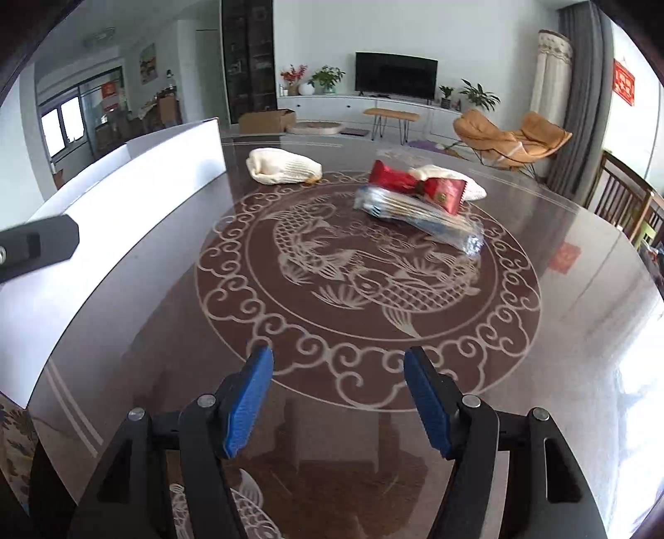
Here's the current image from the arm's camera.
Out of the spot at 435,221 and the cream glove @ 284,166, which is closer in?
The spot at 435,221.
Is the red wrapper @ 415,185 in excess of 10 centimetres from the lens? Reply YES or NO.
YES.
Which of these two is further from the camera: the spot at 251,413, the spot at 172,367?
The spot at 172,367.
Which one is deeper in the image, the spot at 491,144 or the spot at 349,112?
The spot at 349,112.
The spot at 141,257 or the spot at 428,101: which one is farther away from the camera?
The spot at 428,101.
